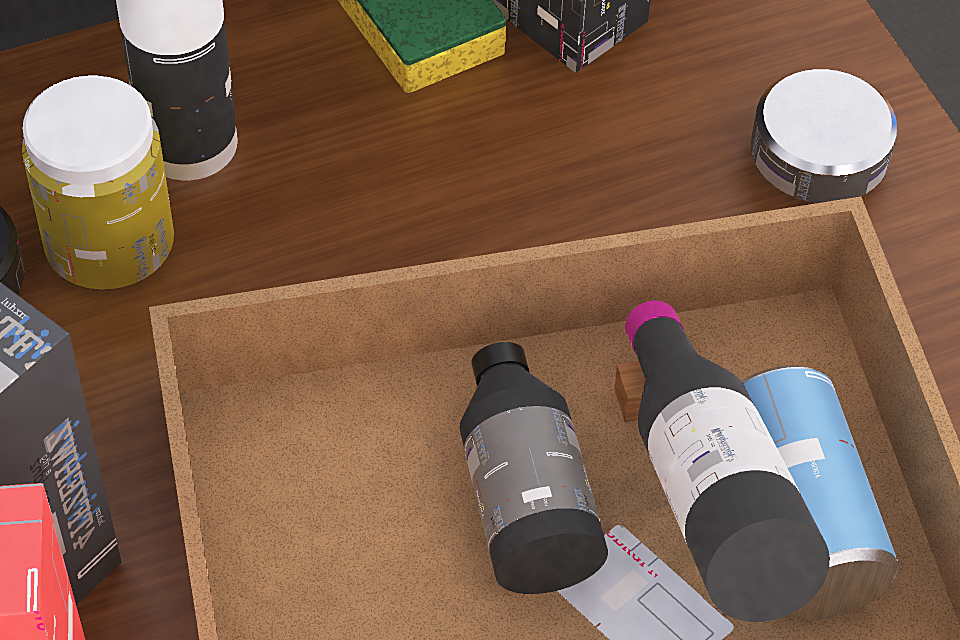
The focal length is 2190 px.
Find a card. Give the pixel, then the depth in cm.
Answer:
(643, 597), 115.8 cm

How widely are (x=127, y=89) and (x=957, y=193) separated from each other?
50.1cm

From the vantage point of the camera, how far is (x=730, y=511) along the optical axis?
3.363 feet

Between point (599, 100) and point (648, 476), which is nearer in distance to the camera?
point (648, 476)

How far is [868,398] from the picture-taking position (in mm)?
1236

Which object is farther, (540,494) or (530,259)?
(530,259)

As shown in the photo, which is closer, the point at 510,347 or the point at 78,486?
the point at 78,486

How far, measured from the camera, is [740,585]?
102.9 centimetres

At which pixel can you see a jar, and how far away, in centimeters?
(97, 182), 119.5 centimeters

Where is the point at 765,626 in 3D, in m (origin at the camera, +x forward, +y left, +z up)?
(1.150, -0.150, -0.161)

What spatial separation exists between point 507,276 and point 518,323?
0.154 ft

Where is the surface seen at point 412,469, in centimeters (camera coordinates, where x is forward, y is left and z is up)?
(120.3, 3.7, -8.2)

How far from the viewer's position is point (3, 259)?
1242 mm

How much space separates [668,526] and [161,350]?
0.29m

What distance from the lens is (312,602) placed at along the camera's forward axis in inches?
45.40

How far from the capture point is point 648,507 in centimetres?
119.1

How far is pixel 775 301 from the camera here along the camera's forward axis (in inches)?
50.19

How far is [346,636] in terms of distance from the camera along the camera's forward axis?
1.14m

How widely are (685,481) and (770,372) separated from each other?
0.13m
